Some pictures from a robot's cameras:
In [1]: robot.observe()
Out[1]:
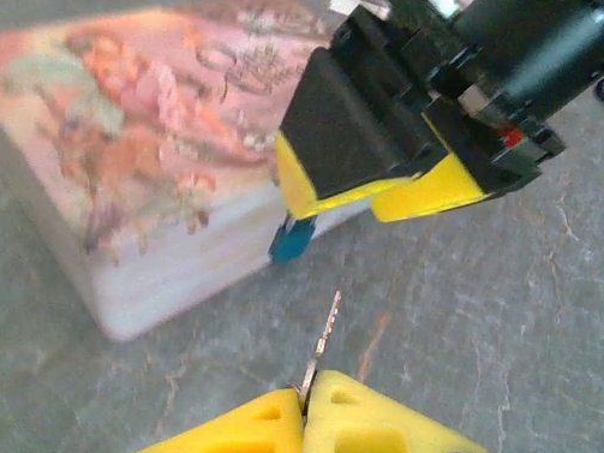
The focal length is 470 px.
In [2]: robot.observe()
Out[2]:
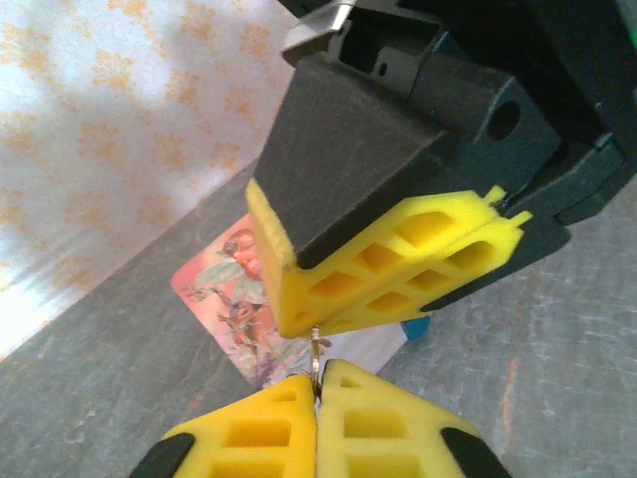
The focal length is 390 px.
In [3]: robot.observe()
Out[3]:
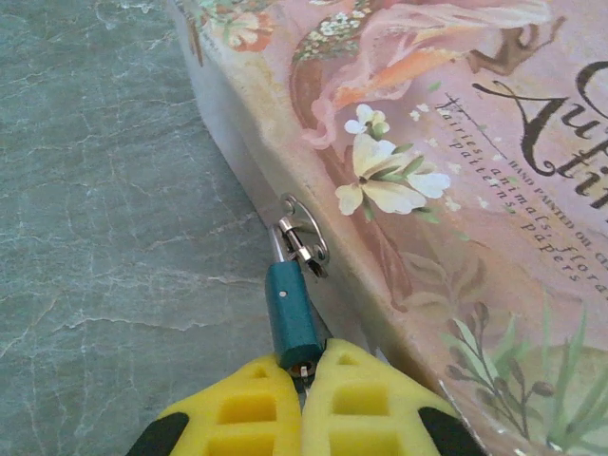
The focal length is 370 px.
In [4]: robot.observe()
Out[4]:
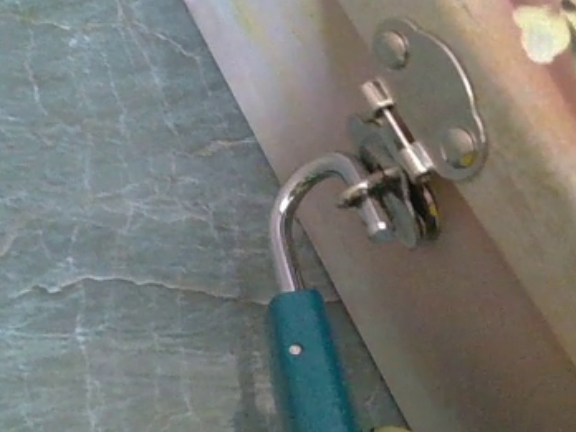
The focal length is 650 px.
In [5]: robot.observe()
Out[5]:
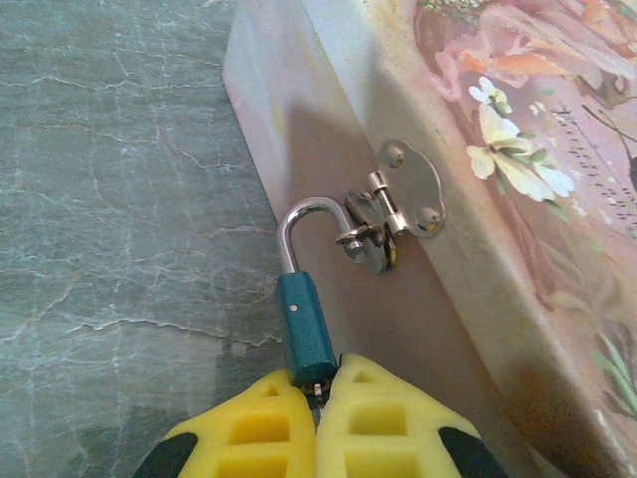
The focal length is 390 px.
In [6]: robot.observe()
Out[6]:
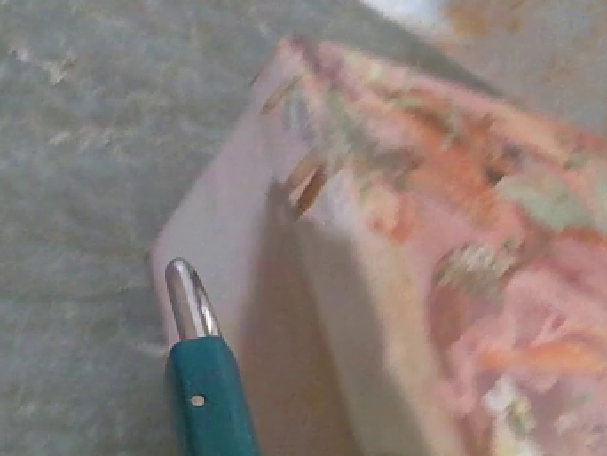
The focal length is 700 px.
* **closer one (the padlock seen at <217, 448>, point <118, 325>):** The padlock seen at <217, 448>
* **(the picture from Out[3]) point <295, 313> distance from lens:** 8.4 cm
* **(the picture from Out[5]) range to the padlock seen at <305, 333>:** 8.3 cm
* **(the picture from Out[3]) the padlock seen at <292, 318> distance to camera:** 8.3 cm
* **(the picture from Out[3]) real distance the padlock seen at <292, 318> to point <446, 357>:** 3.6 cm
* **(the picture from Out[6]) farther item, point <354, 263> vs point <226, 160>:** Point <226, 160>
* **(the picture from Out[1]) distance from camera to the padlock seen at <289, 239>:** 28.4 cm
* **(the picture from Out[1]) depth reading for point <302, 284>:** 30.3 cm
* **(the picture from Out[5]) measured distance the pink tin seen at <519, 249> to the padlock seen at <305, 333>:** 4.5 cm
